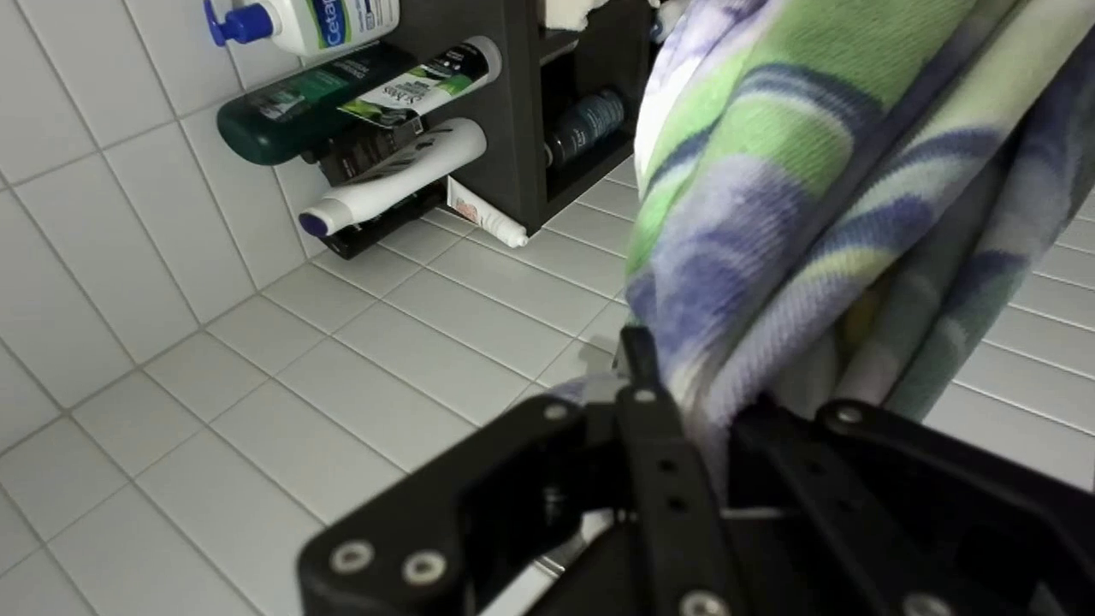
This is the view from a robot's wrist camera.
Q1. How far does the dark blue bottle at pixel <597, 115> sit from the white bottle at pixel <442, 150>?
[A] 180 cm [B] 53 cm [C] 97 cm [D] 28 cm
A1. D

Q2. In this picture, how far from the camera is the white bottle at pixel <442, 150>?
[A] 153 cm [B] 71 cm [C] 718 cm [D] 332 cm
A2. B

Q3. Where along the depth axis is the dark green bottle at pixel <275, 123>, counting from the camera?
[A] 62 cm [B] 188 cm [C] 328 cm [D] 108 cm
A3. A

